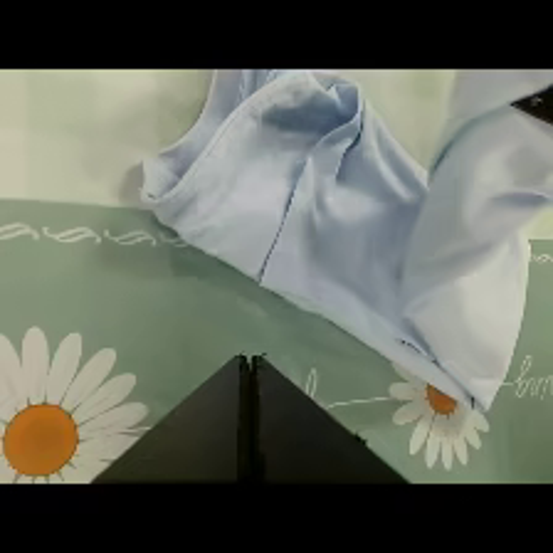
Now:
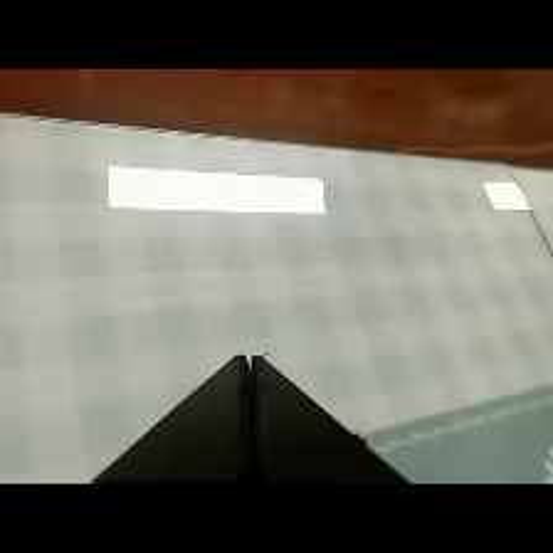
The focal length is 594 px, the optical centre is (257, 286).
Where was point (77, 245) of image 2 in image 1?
out of view
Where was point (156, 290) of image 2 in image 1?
out of view
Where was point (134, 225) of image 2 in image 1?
out of view
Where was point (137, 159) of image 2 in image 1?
out of view
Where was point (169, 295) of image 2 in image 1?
out of view
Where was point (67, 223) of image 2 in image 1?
out of view
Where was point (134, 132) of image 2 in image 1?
out of view
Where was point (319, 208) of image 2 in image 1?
out of view
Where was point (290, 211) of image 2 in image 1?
out of view
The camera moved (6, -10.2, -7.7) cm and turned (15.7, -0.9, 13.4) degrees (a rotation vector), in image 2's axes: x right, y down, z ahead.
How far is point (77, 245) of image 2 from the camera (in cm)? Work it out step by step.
In image 1: out of view, so can't triangulate
Estimated depth ~ 53.1 cm
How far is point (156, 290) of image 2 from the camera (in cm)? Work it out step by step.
In image 1: out of view, so can't triangulate
Estimated depth ~ 55.2 cm
